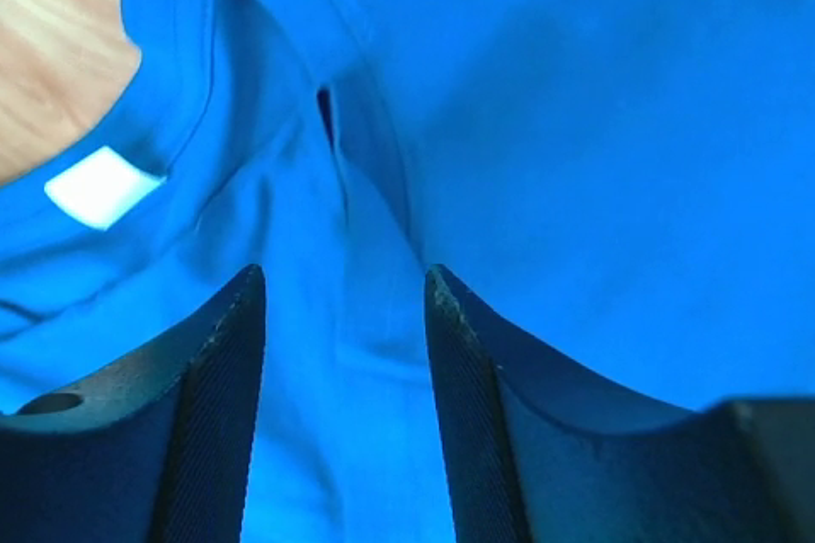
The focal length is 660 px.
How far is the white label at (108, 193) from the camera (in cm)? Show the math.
Real size ≈ 1.9 cm
Edge pixels: (80, 160), (124, 212)
Size in the image = sqrt((124 - 80)^2 + (212 - 160)^2) = 68 px
Depth = focal length * real size / size in the image = 660 * 1.9 / 68 = 18.4 cm
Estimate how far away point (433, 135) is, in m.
0.17
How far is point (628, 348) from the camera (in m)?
0.18
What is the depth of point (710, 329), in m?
0.18
